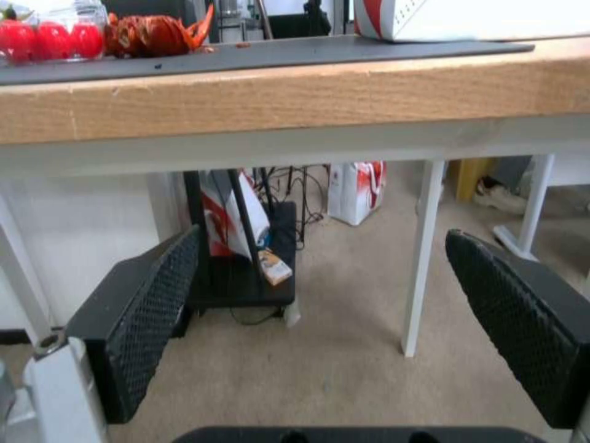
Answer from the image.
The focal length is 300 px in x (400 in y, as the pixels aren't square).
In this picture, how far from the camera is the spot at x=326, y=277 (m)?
1.32 m
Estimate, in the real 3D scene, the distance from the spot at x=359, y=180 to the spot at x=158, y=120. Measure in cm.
144 cm
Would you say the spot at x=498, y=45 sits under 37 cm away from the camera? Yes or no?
yes
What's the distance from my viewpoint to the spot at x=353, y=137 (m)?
0.20 m
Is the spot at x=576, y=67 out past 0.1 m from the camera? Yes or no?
yes
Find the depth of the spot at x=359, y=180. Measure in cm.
154 cm
